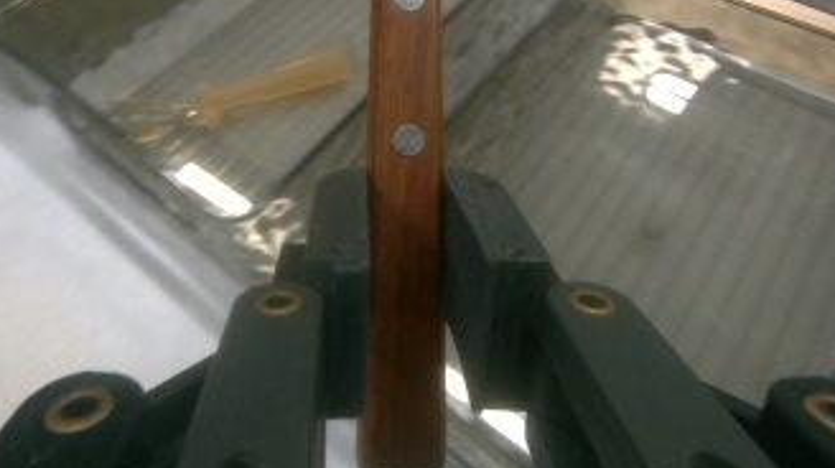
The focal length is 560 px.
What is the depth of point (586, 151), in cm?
26.4
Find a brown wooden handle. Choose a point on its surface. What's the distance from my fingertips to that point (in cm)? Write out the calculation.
Where the fingertips would meet: pixel (399, 208), depth ≈ 11.2 cm
Brown wooden handle: pixel (403, 189), depth ≈ 8.8 cm
Ahead = object depth - fingertip depth = 8.8 - 11.2 = -2.4 cm
Right of the fingertips ≈ -0.1 cm
Down from the fingertips ≈ -0.4 cm
Total distance = sqrt(ahead^2 + right^2 + down^2) = sqrt((-2.4)^2 + (-0.1)^2 + (-0.4)^2) = 2.4 cm
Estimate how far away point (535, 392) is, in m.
0.071
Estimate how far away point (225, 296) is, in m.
0.234
